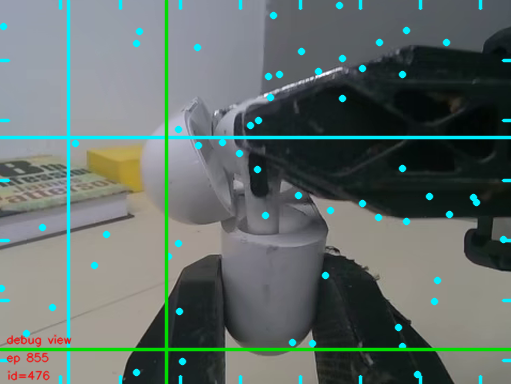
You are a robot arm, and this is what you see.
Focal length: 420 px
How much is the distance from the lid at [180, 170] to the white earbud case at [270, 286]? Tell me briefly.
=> Roughly 1.0 in in a straight line.
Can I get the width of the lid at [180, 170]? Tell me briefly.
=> About 0.6 in.
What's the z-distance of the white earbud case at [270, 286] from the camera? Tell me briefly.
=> Roughly 3.0 in.
